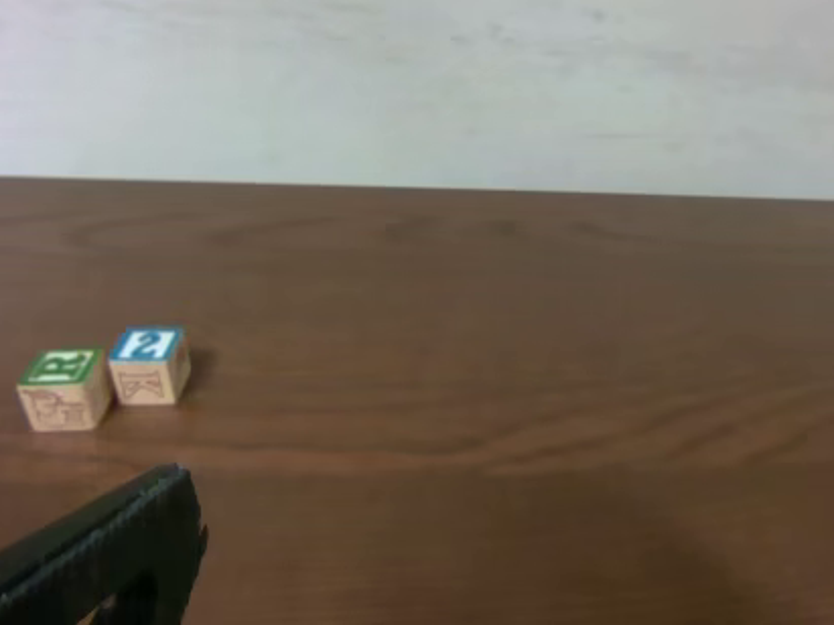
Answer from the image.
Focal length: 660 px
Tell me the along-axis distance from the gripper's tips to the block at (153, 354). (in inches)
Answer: 8.7
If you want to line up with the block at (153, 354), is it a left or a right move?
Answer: left
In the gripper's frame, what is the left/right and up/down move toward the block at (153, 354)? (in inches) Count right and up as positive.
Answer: -7.4, -4.3
